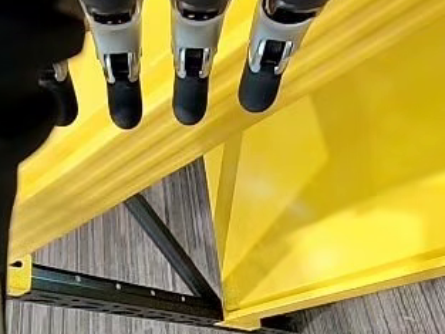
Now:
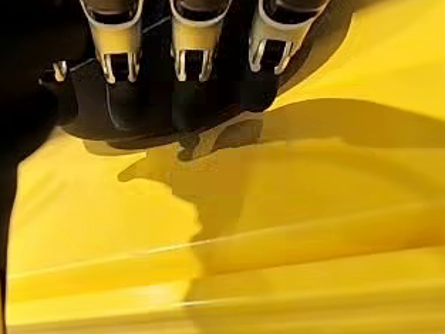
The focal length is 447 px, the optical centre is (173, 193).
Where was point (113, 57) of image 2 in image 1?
on the gripper
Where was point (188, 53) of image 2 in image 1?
on the gripper
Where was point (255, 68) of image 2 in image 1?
on the gripper
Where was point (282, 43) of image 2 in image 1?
on the gripper
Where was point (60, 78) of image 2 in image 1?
on the gripper
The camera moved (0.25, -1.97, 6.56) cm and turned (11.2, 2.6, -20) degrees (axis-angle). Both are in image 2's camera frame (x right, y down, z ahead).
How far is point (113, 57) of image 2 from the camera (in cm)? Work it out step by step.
Match in image 1: it moves with the camera, so can't triangulate
Depth by eye: about 14.1 cm
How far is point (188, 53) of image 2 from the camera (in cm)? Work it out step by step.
Match in image 1: it moves with the camera, so can't triangulate
Depth by eye: about 13.9 cm
